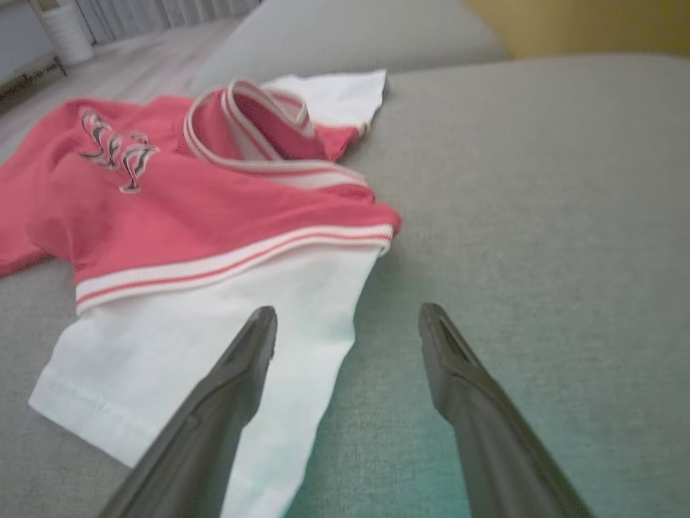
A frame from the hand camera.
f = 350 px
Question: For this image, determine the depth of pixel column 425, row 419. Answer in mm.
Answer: 132 mm

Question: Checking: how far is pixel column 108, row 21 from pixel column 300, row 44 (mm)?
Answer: 3874 mm

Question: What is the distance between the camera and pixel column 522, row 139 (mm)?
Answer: 246 mm

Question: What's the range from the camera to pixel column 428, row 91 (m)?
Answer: 0.326 m

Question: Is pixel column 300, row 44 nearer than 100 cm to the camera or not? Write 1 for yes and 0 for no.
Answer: 1

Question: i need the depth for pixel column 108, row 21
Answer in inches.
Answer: 130.7 in

